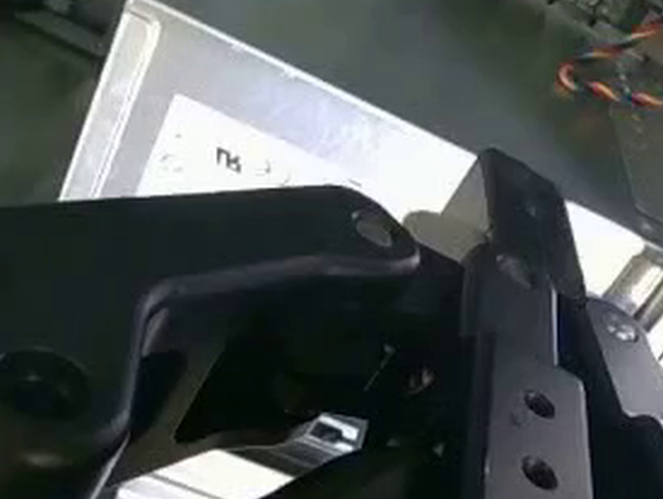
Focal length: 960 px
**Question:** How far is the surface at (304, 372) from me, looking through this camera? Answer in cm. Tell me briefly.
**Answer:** The surface at (304, 372) sits 10.9 cm from the camera.

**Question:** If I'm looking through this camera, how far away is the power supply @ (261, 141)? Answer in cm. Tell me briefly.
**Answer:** The camera sees the power supply @ (261, 141) at a depth of 22.3 cm.

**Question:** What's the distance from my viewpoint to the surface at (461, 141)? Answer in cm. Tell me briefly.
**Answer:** Looking through the camera, the surface at (461, 141) is about 22.0 cm away.

